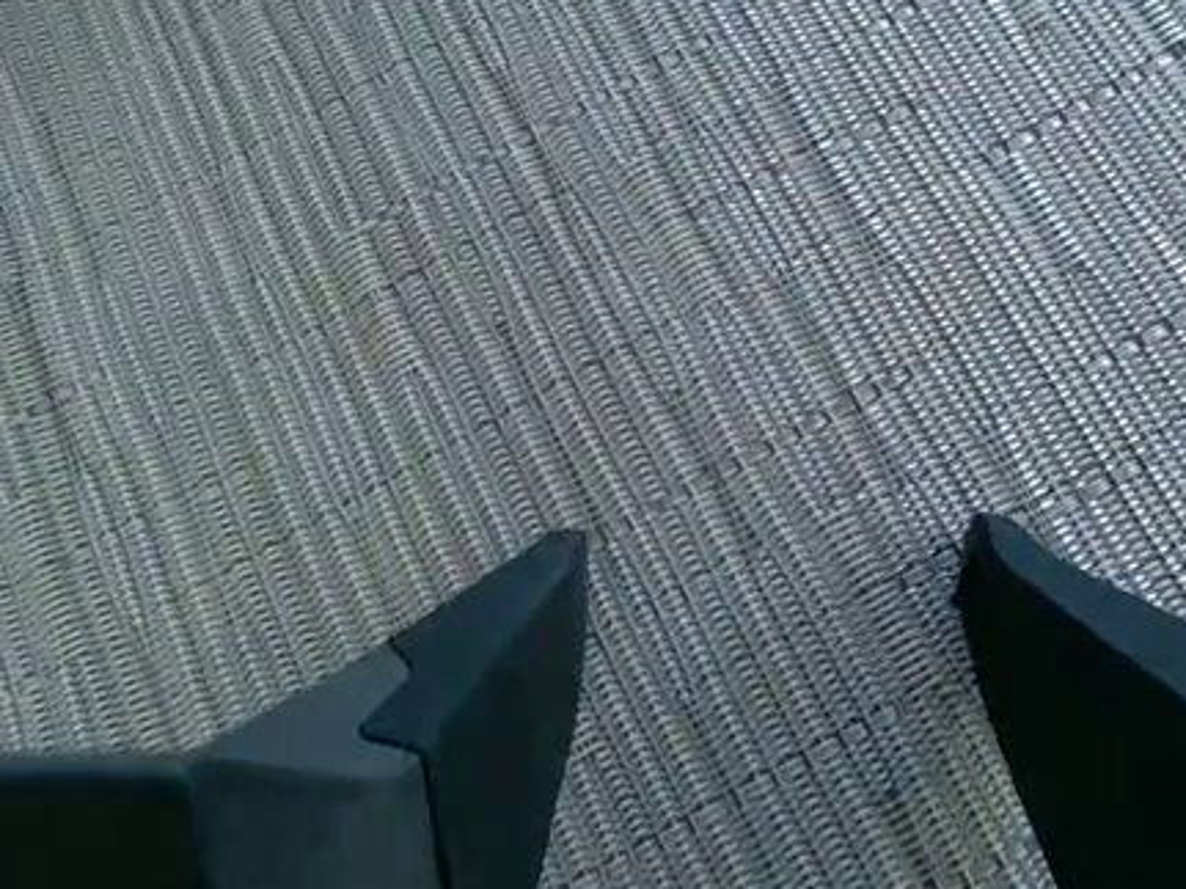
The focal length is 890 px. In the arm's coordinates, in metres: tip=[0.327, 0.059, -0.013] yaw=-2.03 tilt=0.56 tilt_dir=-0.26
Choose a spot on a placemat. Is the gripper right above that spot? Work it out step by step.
Placemat: at (653, 199)
Where the gripper would land: (792, 572)
Error right in the image ~ -0.019 m
Error up in the image ~ 0.053 m
Image right, in the arm's axes = (cos(yaw), sin(yaw)) = (cos(-2.03), sin(-2.03)) = (-0.443, -0.896)
Image up, in the arm's axes = (-sin(yaw), cos(yaw)) = (0.896, -0.443)
Move = error right * image right + error up * image up = -0.019 * (-0.443, -0.896) + 0.053 * (0.896, -0.443) = (0.056, -0.006) m
Goal = tip + move = (0.327, 0.059) + (0.056, -0.006) = (0.383, 0.053) m
Length of the move = sqrt(0.056**2 + (-0.006)**2) = 0.056 m
Lined up (within 0.02 m)? 0.056 >= 0.02, so no
